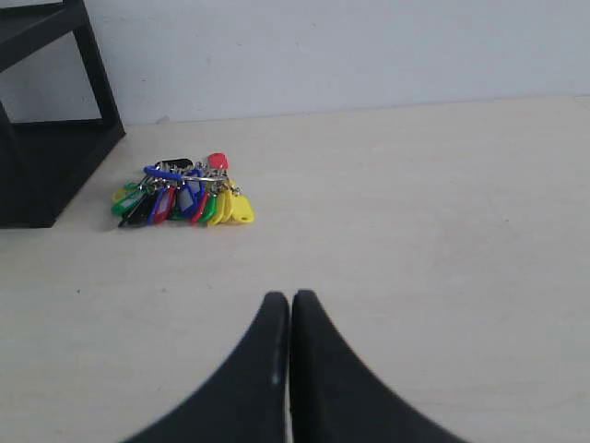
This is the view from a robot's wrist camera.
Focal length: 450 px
**which of pixel x=302, y=81 and pixel x=190, y=223 does the camera see from farther away
Options: pixel x=302, y=81 | pixel x=190, y=223**
pixel x=302, y=81

**I need the actual distance from pixel x=392, y=72 to pixel x=302, y=81, not the on-screen one.
Options: 6.5 centimetres | 12.6 centimetres**
12.6 centimetres

**How much distance separates the camera from pixel x=243, y=257?
Options: 67.4 centimetres | 41.5 centimetres**
41.5 centimetres

**For the log: distance between pixel x=243, y=257 and pixel x=92, y=17?
Options: 79.4 centimetres | 41.4 centimetres**
41.4 centimetres

